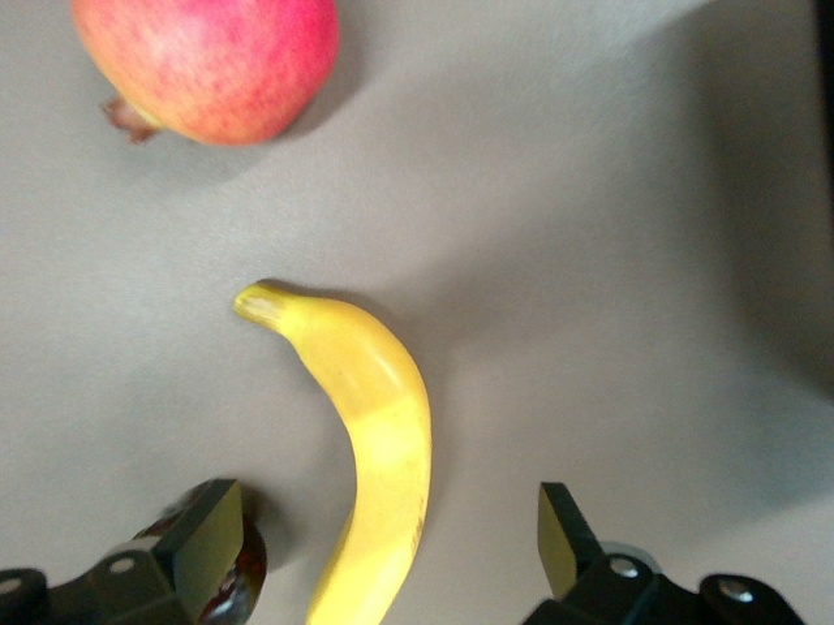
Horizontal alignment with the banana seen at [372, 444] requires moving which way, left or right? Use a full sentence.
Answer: In the photo, the banana seen at [372, 444] is found to the left of the gripper.
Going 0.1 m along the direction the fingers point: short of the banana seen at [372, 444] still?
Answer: no
